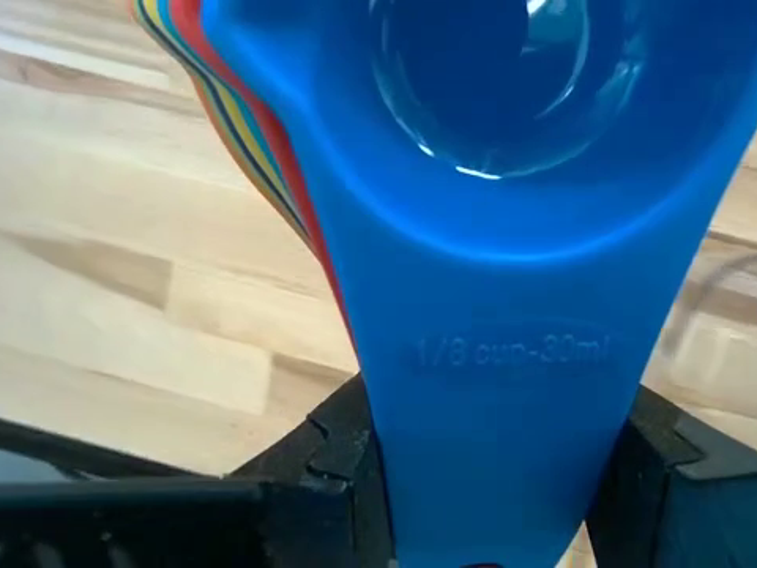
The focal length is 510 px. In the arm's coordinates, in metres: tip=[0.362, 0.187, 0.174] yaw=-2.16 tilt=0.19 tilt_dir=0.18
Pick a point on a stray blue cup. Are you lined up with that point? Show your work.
Stray blue cup: at (521, 133)
Spot straight below the gripper: (480, 373)
Offset right in the picture ≈ 0.006 m
Offset up in the picture ≈ 0.047 m
Picture right, in the arm's axes = (cos(yaw), sin(yaw)) = (cos(-2.16), sin(-2.16)) = (-0.556, -0.831)
Picture up, in the arm's axes = (-sin(yaw), cos(yaw)) = (0.831, -0.556)
Move = offset right × picture right + offset up × picture up = 0.006 × (-0.556, -0.831) + 0.047 × (0.831, -0.556) = (0.036, -0.031) m
Target = tip + move = (0.362, 0.187) + (0.036, -0.031) = (0.398, 0.156) m
Distance to move = √(0.036² + (-0.031)²) = 0.048 m
Lined up (within 0.02 m)? 0.048 ≥ 0.02, so no
